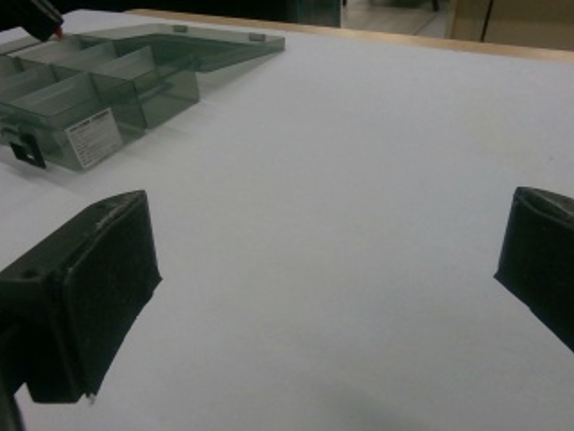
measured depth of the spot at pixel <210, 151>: 27.7 centimeters
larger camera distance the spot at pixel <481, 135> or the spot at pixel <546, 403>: the spot at pixel <481, 135>
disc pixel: not in view
